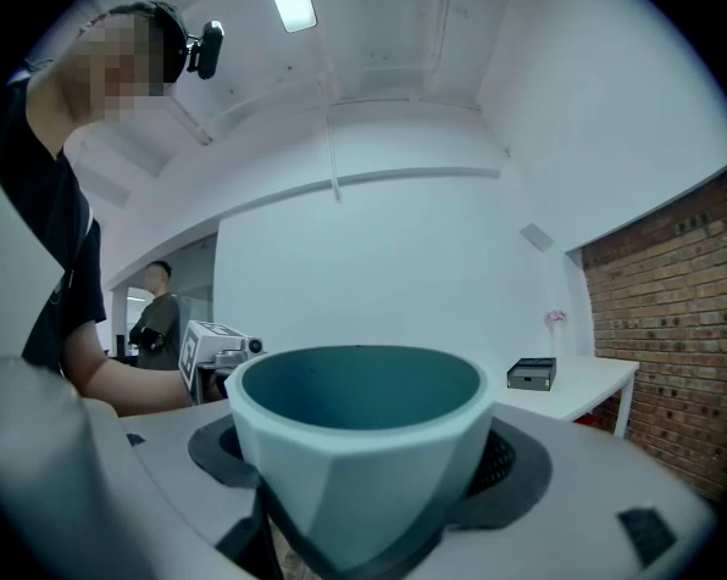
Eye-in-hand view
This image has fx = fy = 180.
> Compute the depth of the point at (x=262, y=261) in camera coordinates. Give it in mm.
1109
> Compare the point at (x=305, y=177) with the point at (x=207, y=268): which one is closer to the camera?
point at (x=305, y=177)
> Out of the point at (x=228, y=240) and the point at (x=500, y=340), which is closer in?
point at (x=500, y=340)
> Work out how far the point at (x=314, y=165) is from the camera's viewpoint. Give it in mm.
1145
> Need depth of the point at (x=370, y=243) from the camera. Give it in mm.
1060
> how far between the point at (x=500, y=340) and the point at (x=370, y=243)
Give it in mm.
958
